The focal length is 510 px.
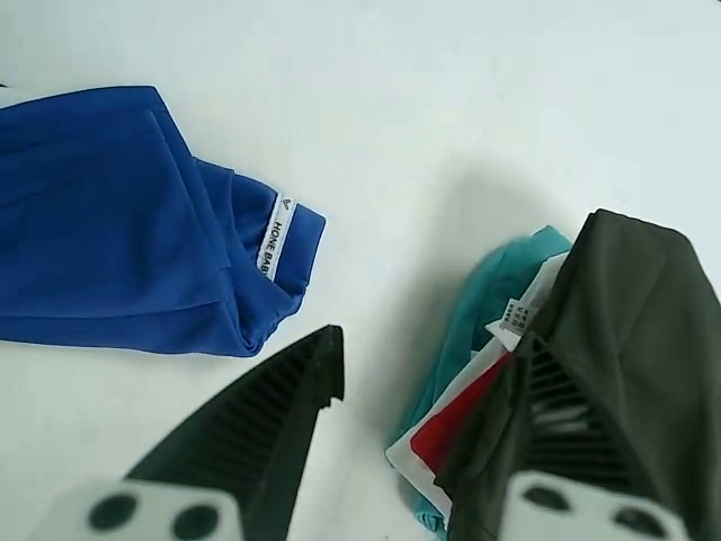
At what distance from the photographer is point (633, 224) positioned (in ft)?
0.72

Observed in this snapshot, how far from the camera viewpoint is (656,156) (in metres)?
0.32

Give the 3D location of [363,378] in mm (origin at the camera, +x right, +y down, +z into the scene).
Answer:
(-4, 55, 261)

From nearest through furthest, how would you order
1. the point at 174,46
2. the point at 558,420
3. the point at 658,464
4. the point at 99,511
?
1. the point at 99,511
2. the point at 558,420
3. the point at 658,464
4. the point at 174,46

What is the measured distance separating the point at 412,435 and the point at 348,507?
55mm

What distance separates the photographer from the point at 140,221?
0.724 feet

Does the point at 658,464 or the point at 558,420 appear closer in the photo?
the point at 558,420

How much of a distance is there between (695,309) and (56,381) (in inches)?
11.01

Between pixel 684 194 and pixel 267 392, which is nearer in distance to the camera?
pixel 267 392

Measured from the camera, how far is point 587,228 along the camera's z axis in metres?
0.22

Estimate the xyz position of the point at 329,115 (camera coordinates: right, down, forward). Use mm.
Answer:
(-23, -84, 274)

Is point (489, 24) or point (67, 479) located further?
point (489, 24)

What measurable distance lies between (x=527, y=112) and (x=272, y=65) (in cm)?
15.1

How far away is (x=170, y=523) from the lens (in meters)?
0.07

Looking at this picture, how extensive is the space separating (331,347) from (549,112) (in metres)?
0.25

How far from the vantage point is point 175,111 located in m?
0.25

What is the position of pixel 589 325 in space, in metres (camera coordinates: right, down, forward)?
(0.086, 0.021, 0.202)

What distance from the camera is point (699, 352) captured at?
0.705 feet

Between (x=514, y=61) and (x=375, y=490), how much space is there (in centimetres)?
25.5

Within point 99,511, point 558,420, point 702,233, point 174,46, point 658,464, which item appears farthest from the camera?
point 702,233

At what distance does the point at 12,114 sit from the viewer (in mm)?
221

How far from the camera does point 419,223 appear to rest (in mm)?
279

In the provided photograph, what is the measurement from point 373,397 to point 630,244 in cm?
14.0
